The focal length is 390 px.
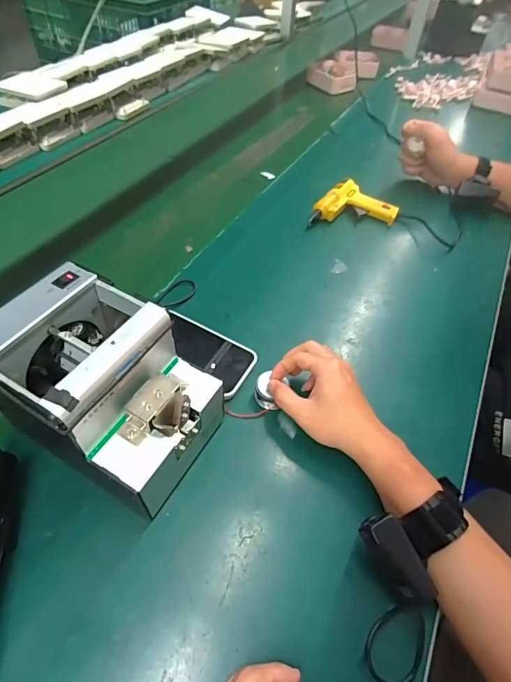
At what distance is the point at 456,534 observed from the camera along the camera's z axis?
33.4cm

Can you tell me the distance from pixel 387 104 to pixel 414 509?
1.053m

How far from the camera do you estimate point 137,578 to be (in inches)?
13.44

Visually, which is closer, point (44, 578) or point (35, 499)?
point (44, 578)

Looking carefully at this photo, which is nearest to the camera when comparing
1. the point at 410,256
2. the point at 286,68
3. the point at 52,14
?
the point at 410,256

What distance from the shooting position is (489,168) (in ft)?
2.328

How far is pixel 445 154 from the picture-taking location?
71.2cm

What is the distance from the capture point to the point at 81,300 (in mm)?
360

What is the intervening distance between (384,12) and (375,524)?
2359 mm

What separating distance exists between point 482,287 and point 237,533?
0.513 metres

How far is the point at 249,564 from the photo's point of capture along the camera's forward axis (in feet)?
1.182

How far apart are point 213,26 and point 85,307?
56.78 inches

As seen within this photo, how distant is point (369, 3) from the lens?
195.8 centimetres

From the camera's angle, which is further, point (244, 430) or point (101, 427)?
point (244, 430)

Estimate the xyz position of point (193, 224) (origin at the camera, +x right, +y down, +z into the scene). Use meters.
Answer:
(-0.109, -0.206, 0.692)

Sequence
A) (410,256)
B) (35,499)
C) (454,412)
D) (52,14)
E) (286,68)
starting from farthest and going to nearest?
(52,14) > (286,68) > (410,256) > (454,412) > (35,499)

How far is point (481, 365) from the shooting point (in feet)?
1.688

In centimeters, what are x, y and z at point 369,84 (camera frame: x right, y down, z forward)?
(33.0, -74.0, 113.0)

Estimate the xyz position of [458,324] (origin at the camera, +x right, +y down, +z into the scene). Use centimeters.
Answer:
(28.8, -2.3, 55.3)

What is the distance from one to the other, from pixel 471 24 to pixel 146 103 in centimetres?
112.5

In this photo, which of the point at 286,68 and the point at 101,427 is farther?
the point at 286,68

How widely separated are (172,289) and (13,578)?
36.6cm

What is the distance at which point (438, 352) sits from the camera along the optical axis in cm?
52.1
